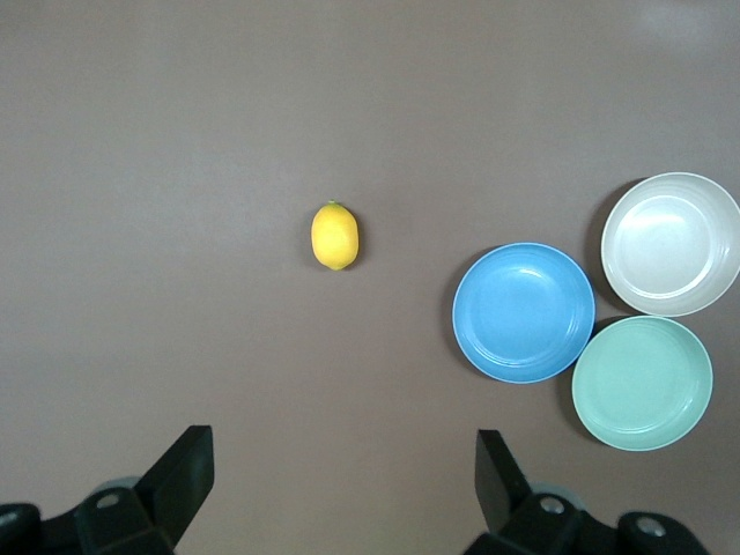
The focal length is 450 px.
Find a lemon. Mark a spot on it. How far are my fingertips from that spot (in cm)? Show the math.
Where the fingertips would meet: at (345, 451), depth ~ 16.4 cm
Lemon: at (335, 237), depth ~ 57.9 cm
Forward = object depth - fingertip depth = 57.9 - 16.4 = 41.5 cm
Right of the fingertips ~ -3.8 cm
Down from the fingertips ~ -12.0 cm
Distance = sqrt(forward**2 + right**2 + down**2) = sqrt(41.5**2 + (-3.8)**2 + (-12.0)**2) = 43.4 cm
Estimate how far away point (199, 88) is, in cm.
61.9
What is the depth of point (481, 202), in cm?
63.2
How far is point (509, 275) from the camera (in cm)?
63.5
